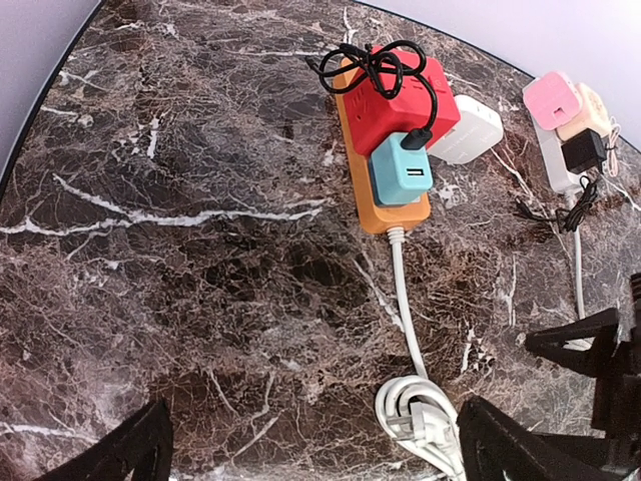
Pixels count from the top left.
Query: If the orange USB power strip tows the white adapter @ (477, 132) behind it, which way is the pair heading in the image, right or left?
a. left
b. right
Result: a. left
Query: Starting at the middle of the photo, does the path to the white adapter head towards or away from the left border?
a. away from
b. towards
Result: a. away from
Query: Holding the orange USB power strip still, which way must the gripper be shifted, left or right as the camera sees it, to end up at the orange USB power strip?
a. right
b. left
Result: a. right
